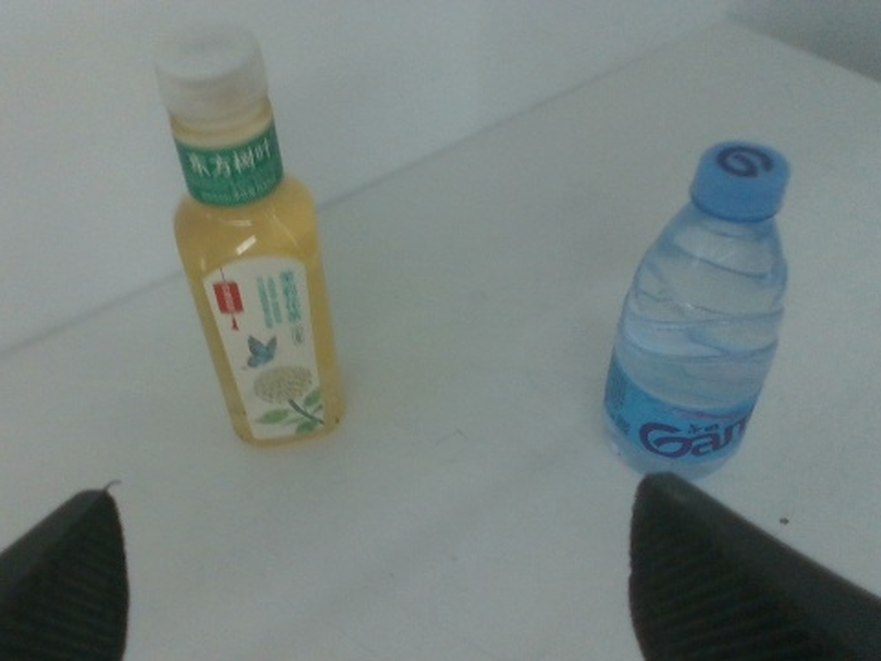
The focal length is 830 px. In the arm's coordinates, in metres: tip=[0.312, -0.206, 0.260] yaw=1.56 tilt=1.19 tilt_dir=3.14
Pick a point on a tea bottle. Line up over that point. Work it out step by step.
Tea bottle: pixel (256, 276)
Spot straight below the gripper: below the image
Error right in the image ~ -0.047 m
Error up in the image ~ 0.200 m
Image right, in the arm's axes = (cos(yaw), sin(yaw)) = (cos(1.56), sin(1.56)) = (0.011, 1.000)
Image up, in the arm's axes = (-sin(yaw), cos(yaw)) = (-1.000, 0.011)
Move = error right * image right + error up * image up = -0.047 * (0.011, 1.000) + 0.200 * (-1.000, 0.011) = (-0.201, -0.045) m
Target = tip + move = (0.312, -0.206) + (-0.201, -0.045) = (0.111, -0.251) m
Length of the move = sqrt((-0.201)**2 + (-0.045)**2) = 0.206 m
Already lined up (within 0.02 m)? 0.206 >= 0.02, so no
